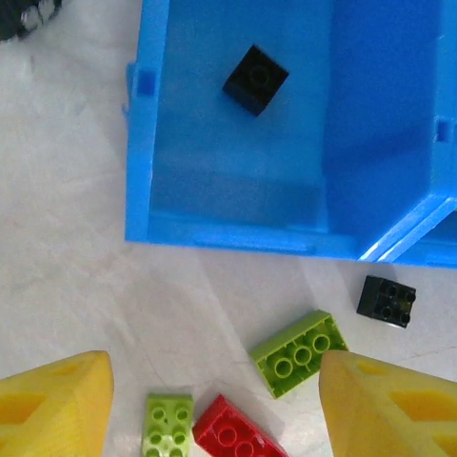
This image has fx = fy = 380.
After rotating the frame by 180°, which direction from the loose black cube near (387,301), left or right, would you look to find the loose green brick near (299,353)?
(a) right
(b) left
a

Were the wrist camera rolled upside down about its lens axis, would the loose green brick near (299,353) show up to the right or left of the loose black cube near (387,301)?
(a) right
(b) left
a

